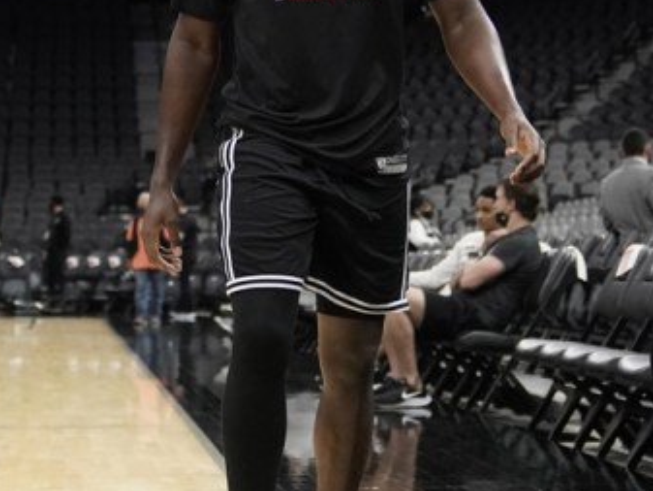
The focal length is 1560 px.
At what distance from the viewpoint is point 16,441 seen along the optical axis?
20.3ft

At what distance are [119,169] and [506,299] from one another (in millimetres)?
14860

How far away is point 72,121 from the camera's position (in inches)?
897

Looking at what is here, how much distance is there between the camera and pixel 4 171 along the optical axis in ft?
69.7

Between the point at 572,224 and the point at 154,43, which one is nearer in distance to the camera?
the point at 572,224

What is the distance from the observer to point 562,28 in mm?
24082

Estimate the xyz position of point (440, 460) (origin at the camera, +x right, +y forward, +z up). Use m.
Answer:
(0.40, 5.42, -0.74)

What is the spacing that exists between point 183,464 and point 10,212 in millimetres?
15143

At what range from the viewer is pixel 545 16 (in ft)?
81.1

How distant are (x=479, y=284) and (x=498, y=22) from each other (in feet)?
61.1

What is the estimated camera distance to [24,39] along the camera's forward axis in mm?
24889

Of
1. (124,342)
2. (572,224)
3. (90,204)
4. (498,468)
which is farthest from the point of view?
(90,204)

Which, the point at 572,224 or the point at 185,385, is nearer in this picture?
the point at 185,385

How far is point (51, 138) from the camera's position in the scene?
22273 millimetres

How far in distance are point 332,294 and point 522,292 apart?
4396 mm

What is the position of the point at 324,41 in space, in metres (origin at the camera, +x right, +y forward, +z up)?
(0.00, 2.67, 0.35)

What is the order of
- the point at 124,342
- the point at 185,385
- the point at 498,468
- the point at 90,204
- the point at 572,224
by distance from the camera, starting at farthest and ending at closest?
the point at 90,204
the point at 572,224
the point at 124,342
the point at 185,385
the point at 498,468

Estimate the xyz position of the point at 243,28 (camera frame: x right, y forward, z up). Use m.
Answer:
(-0.15, 2.77, 0.39)

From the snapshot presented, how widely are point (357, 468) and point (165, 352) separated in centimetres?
857

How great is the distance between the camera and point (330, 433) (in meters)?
2.91

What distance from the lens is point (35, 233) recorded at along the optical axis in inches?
774

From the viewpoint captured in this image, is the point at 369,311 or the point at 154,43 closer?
the point at 369,311

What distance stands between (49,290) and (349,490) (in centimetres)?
1568
